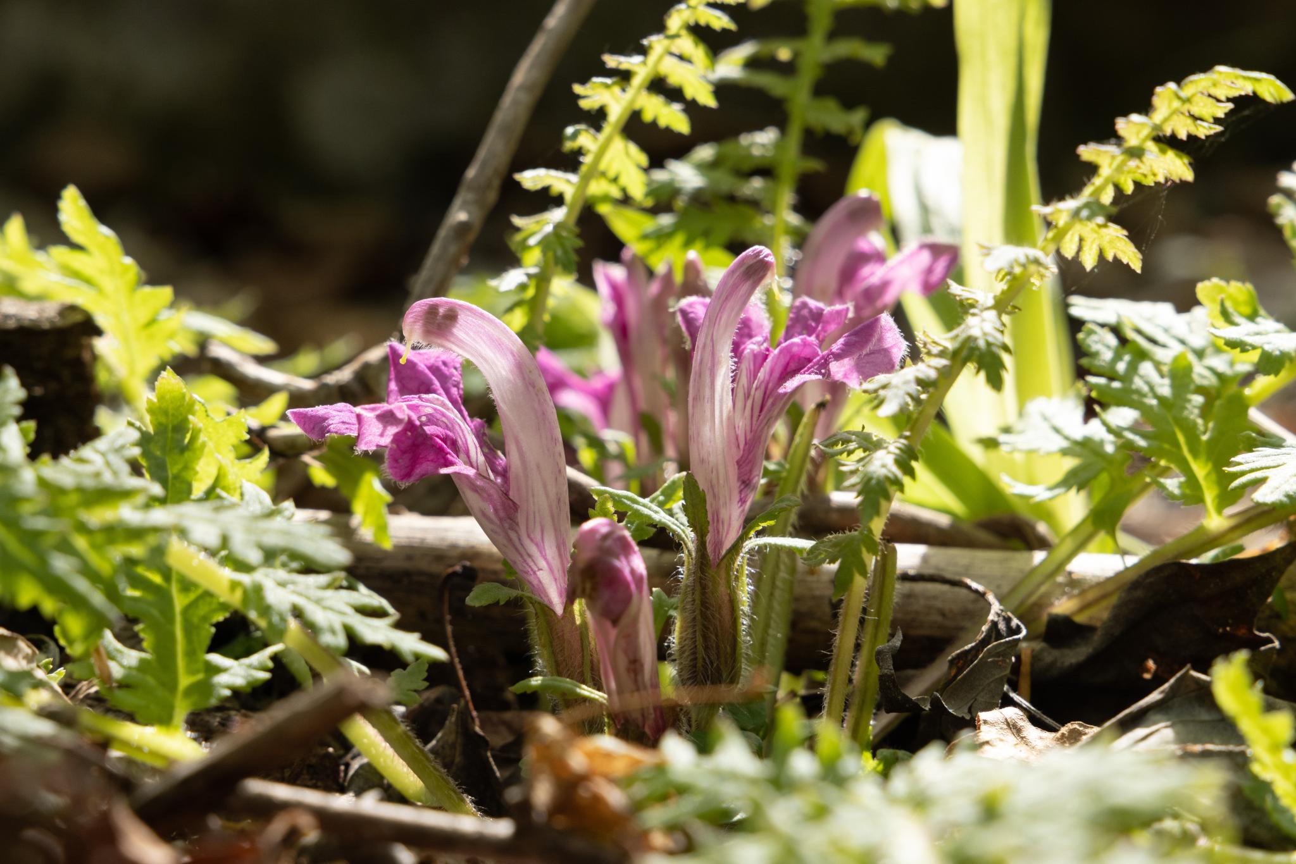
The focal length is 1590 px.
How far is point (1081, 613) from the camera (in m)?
0.205
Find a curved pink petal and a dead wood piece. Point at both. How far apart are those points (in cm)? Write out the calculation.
Curved pink petal: pixel (719, 396), depth ~ 17.5 cm
Dead wood piece: pixel (809, 595), depth ~ 21.8 cm
Offset in the image plane ~ 3.0 cm
Depth offset = 21.8 - 17.5 = 4.3 cm
Total distance = sqrt(offset in the image plane**2 + depth offset**2) = sqrt(3.0**2 + 4.3**2) = 5.2 cm
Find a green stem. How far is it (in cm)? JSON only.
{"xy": [943, 388], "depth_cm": 16.7}
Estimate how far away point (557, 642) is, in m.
0.175
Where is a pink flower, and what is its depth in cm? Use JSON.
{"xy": [761, 379], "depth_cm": 17.4}
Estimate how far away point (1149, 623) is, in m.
0.192
